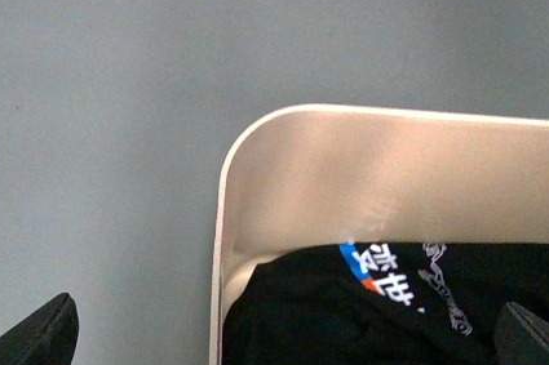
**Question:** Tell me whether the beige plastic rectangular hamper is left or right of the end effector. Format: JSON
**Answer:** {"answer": "right"}

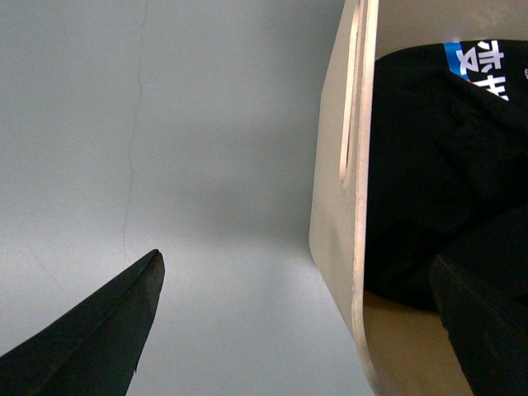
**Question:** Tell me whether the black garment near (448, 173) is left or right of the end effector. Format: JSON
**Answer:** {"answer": "right"}

